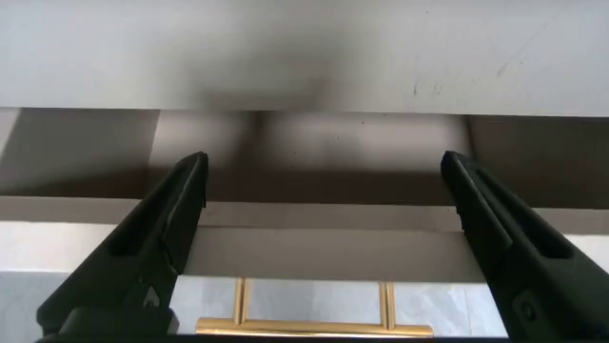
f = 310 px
<question>How far from the camera would you say the point at (342, 309) is in inches? Format: JSON</question>
<answer>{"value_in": 22.7}</answer>
<question>So how far away from us is the point at (468, 298) in this picture in inches? Format: JSON</question>
<answer>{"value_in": 22.2}</answer>
<question>Compute the norm of the vector from the point at (342, 309) to the point at (468, 298). Give it in inches. Format: JSON</question>
<answer>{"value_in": 9.1}</answer>
